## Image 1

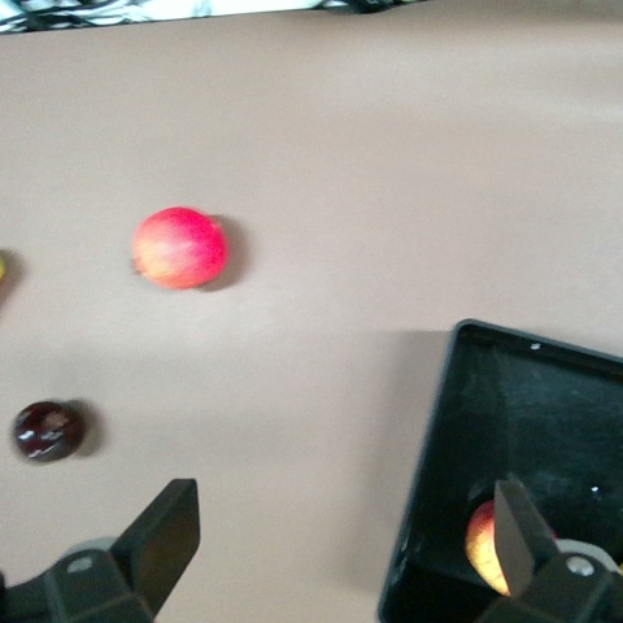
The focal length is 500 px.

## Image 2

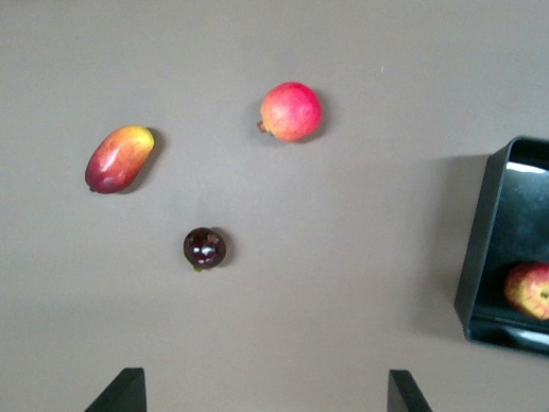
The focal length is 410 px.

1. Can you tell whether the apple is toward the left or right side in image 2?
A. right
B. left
A. right
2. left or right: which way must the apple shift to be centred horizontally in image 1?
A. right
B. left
A. right
